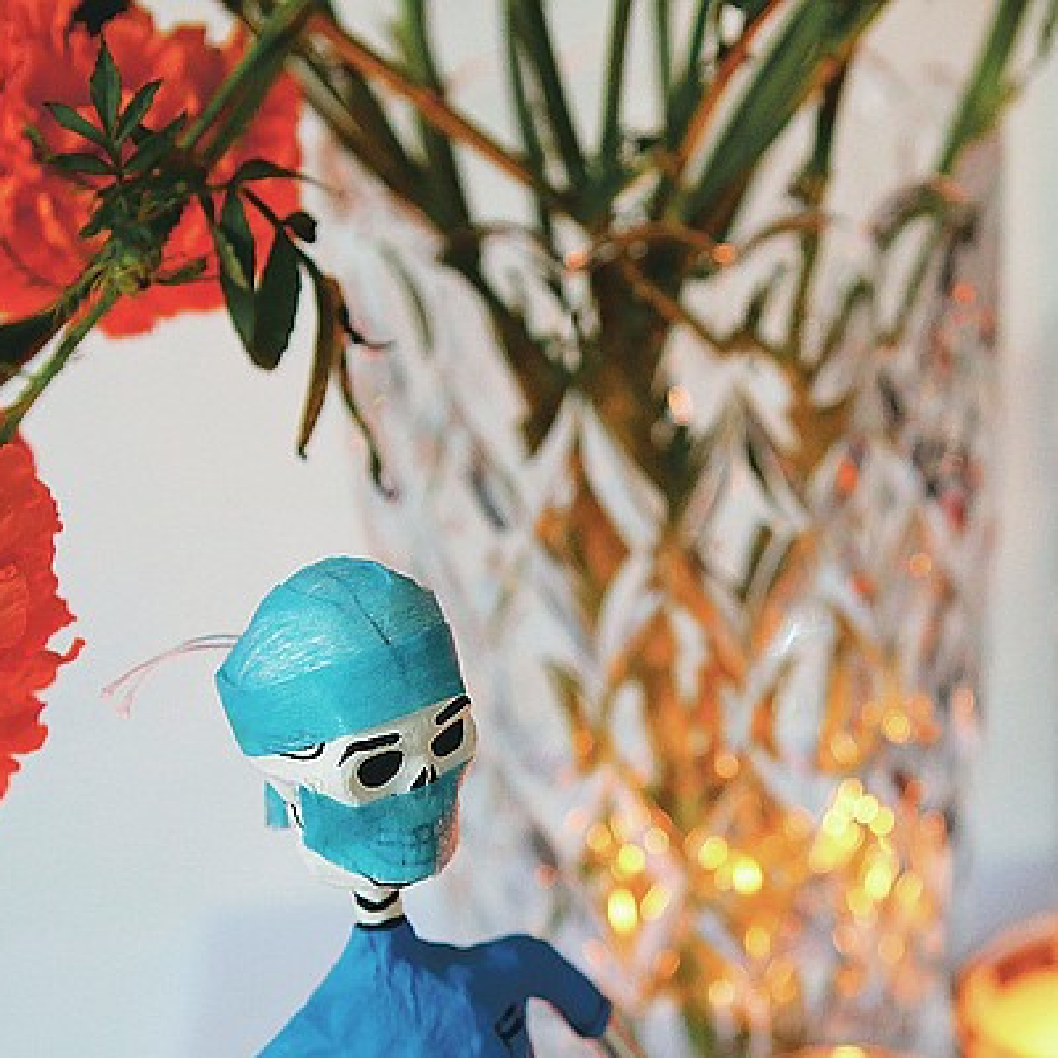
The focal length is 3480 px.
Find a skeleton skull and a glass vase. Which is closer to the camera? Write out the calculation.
Skeleton skull: at (355, 720), depth ≈ 63.7 cm
Glass vase: at (699, 607), depth ≈ 79.3 cm
Depths: 63.7 < 79.3
Answer: skeleton skull
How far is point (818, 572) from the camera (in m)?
0.811
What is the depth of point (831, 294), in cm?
78.8
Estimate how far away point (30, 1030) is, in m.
0.994
